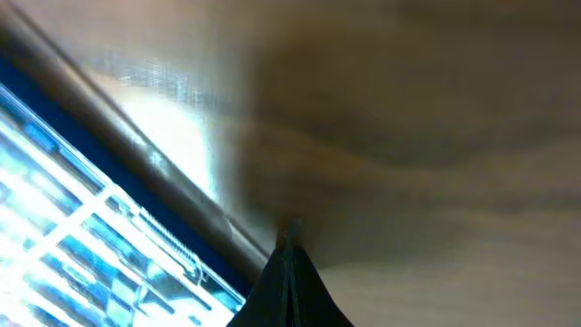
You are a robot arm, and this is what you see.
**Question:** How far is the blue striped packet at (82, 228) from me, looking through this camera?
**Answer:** approximately 8.9 cm

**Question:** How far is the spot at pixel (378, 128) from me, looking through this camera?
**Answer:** approximately 8.0 cm

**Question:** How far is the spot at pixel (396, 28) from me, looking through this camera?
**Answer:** approximately 7.1 cm

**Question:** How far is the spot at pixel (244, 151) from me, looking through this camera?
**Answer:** approximately 8.1 cm

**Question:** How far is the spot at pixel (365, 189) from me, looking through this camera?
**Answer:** approximately 8.8 cm

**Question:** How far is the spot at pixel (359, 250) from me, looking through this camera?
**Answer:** approximately 9.6 cm

